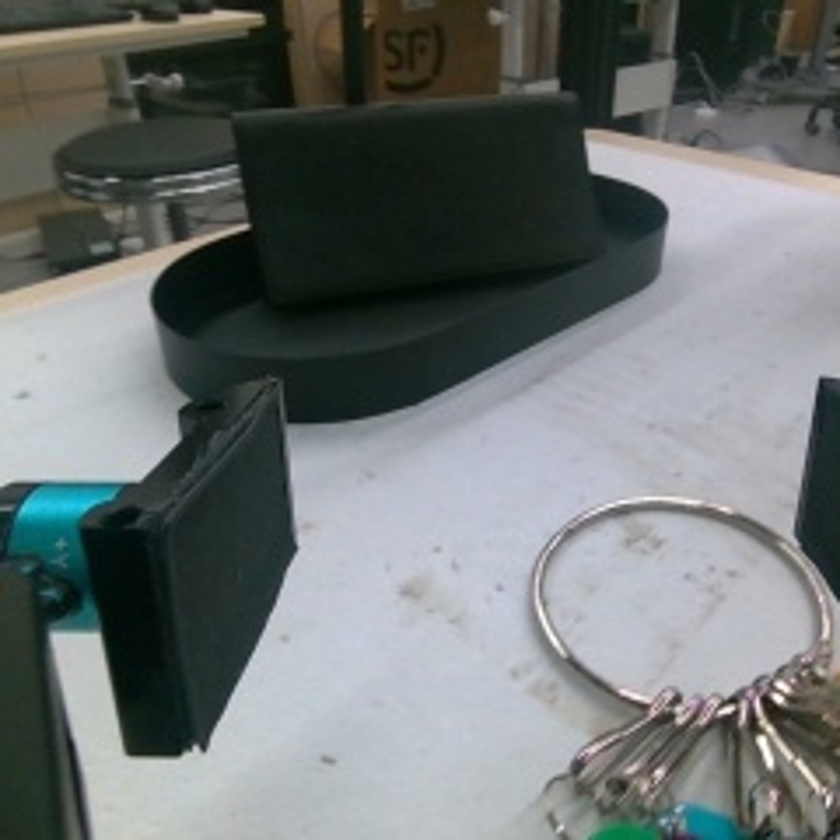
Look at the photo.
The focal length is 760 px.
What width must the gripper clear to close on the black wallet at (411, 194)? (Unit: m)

0.10 metres

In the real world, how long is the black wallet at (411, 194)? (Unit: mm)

182 millimetres

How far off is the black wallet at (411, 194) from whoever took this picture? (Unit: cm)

39 centimetres

